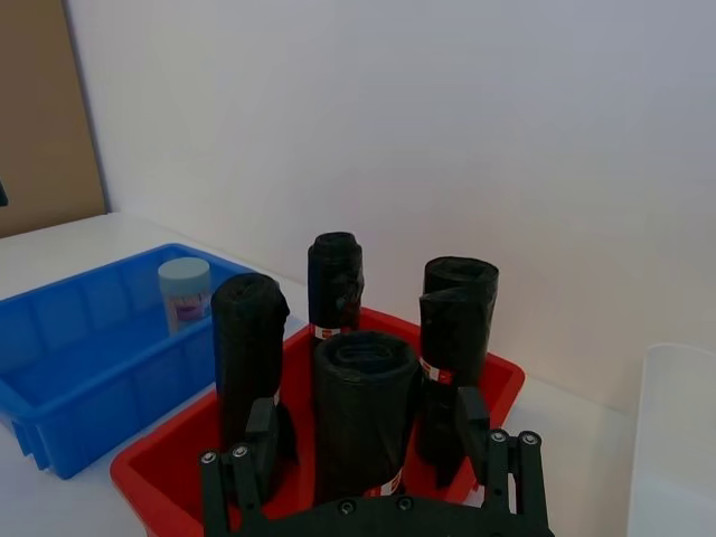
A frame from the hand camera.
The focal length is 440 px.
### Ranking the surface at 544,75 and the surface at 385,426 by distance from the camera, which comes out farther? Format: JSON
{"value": "surface at 544,75"}

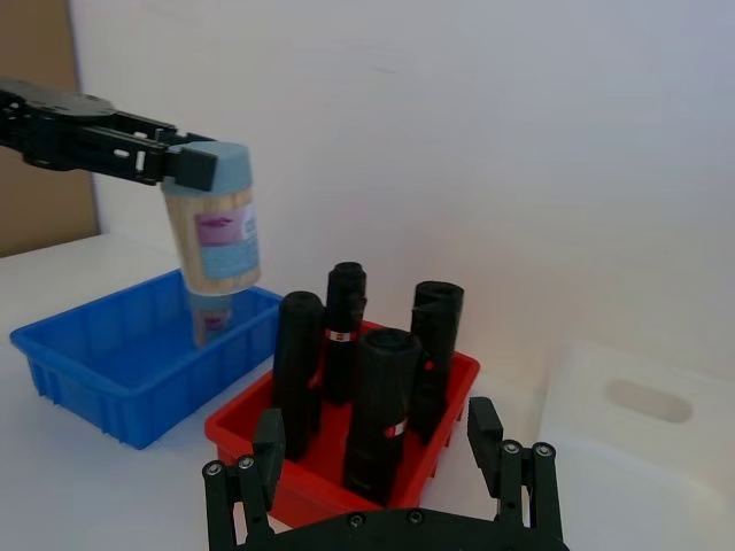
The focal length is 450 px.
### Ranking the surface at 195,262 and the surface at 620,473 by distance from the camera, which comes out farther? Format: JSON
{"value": "surface at 620,473"}

